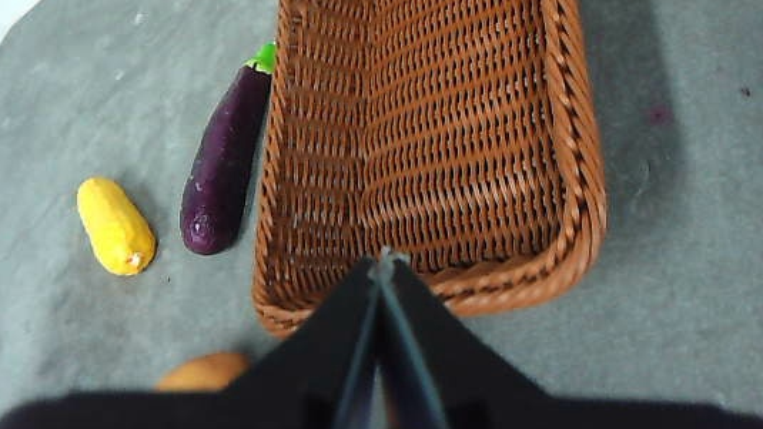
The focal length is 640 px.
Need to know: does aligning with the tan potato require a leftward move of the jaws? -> yes
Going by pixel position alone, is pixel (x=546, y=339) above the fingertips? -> no
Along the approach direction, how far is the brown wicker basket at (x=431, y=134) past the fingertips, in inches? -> approx. 8.7 in
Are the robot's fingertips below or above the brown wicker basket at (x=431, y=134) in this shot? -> below
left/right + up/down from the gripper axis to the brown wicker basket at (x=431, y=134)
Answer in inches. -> 1.0 in to the right, then 2.0 in down
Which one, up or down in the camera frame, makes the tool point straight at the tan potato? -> down
